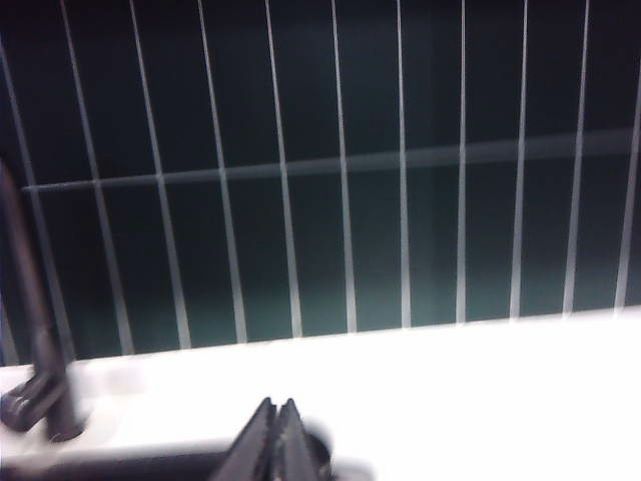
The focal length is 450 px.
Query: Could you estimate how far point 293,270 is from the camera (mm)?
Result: About 611 mm.
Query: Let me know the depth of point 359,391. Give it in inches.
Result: About 24.7 in.
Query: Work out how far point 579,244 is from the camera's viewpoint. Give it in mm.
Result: About 627 mm.
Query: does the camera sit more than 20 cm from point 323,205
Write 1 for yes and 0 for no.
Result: 1
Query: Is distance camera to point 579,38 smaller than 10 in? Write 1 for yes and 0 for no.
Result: 0
